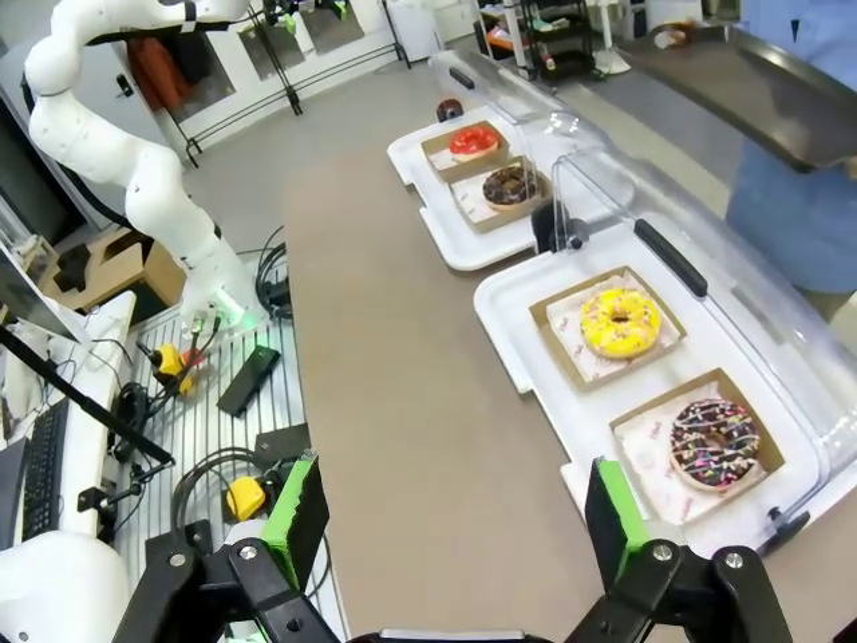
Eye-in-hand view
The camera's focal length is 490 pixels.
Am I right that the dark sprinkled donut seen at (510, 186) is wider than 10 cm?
no
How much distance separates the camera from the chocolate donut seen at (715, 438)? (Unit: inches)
16 in
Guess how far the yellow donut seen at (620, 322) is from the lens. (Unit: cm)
54 cm
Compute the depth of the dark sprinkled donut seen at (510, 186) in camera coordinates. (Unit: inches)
29 in
